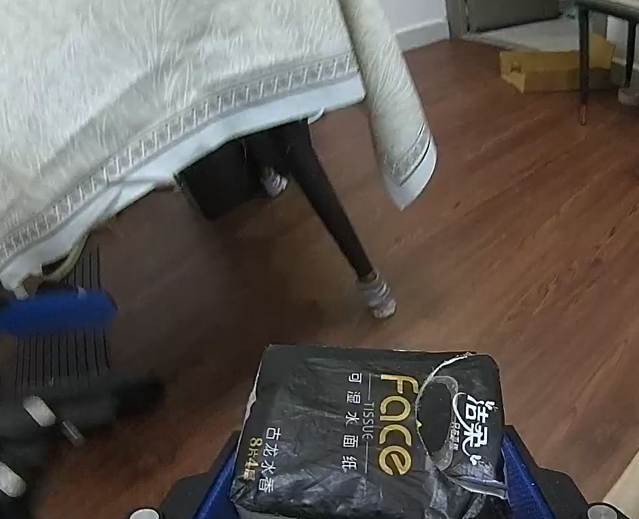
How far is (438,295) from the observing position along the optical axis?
0.75 m

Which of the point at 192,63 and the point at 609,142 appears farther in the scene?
the point at 609,142

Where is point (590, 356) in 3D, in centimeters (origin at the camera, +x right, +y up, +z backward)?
(44.3, -14.7, -56.9)

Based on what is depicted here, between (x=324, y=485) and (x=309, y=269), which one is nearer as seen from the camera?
(x=324, y=485)

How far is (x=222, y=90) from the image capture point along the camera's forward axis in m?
0.36

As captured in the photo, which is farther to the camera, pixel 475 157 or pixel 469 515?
pixel 475 157

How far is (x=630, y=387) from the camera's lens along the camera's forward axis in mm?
506

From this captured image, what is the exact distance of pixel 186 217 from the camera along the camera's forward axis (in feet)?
3.94

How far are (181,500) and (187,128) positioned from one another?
35.0 centimetres

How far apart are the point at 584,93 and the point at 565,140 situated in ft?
0.62

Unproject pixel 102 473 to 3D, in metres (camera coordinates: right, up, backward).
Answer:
(-0.443, -0.395, -0.666)

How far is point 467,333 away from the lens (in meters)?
0.67

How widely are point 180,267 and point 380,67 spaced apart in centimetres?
79.4

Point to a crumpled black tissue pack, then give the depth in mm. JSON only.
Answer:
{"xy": [373, 443], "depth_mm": 95}

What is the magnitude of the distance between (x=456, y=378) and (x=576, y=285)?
71.4 centimetres

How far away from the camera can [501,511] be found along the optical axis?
0.262 feet

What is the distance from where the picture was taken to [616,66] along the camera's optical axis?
3.783 feet

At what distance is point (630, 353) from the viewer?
1.787ft
